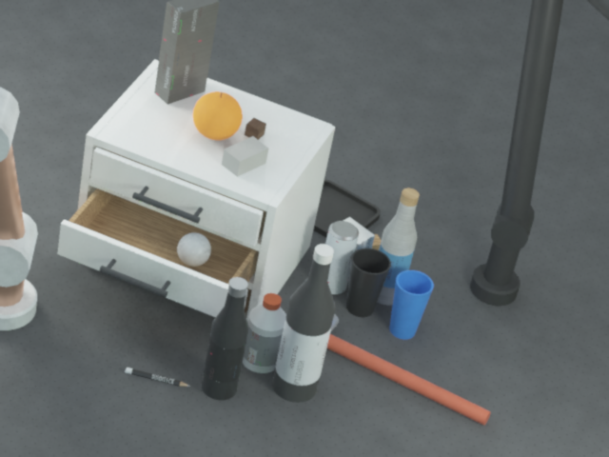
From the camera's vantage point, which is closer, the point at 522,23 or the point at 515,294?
the point at 515,294

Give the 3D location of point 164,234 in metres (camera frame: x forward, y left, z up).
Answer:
(3.390, 0.242, -0.011)

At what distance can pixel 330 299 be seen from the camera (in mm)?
3165

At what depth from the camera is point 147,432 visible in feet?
10.373

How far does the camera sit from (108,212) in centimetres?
341.1

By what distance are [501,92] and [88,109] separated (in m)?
0.878

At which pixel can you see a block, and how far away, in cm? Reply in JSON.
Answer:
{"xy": [245, 156], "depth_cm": 326.2}

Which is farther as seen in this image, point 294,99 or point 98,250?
point 294,99

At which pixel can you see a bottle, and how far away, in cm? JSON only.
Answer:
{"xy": [305, 332], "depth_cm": 317.4}

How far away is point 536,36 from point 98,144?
0.749 metres

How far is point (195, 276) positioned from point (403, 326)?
1.359ft

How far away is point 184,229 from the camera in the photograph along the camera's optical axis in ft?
11.183

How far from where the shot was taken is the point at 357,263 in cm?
344.8

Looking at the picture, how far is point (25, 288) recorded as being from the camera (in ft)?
10.923

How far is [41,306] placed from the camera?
3.353m

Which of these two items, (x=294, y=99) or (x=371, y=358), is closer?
(x=371, y=358)

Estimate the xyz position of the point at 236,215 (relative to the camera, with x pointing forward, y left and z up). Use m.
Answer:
(3.248, 0.112, 0.021)

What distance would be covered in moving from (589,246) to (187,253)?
0.854 m

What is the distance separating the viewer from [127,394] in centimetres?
322.1
